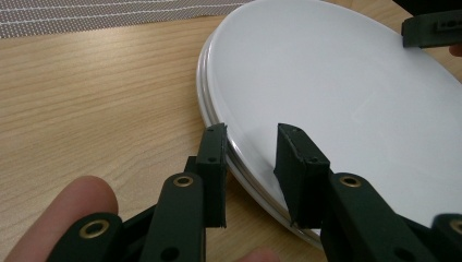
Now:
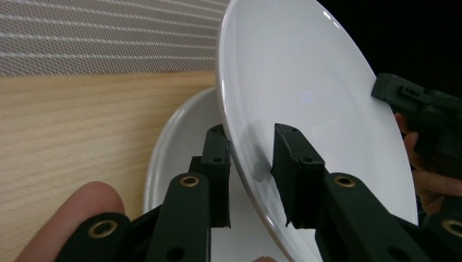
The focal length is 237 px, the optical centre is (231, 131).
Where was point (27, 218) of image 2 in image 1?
[110, 118]
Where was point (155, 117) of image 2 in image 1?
[197, 49]
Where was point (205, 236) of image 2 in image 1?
on the gripper
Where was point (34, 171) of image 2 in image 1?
[109, 88]
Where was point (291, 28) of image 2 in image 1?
out of view
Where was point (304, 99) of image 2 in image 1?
out of view
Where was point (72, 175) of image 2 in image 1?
[137, 90]
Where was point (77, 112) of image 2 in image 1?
[133, 49]
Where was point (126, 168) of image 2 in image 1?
[180, 85]
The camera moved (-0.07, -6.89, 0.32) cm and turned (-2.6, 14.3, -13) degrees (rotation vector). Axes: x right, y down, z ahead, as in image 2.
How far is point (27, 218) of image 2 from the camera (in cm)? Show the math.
Match in image 1: (110, 118)
Lens distortion: small
Corrected for the turn = (110, 118) rotated by (2.6, -14.3, 13) degrees = (31, 64)
Parallax in y = 64 - 218 = -154 px
Pixels from centre = 64 - 131 = -67 px
Depth = (focal length × move down - pixels from centre × move ahead) / parallax = (237 × (-6.89) - (-67) × 0.32) / (-154) = (-1632.93 - (-21.44)) / (-154) = -1611.49 / (-154) = 10.5 cm
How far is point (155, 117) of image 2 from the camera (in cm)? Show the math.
Match in image 1: (197, 49)
Lens distortion: small
Corrected for the turn = (197, 49) rotated by (2.6, -14.3, 13) degrees = (155, 18)
Parallax in y = 18 - 117 = -99 px
Pixels from centre = 18 - 131 = -113 px
Depth = (focal length × move down - pixels from centre × move ahead) / parallax = (237 × (-6.89) - (-113) × 0.32) / (-99) = (-1632.93 - (-36.16)) / (-99) = -1596.77 / (-99) = 16.1 cm
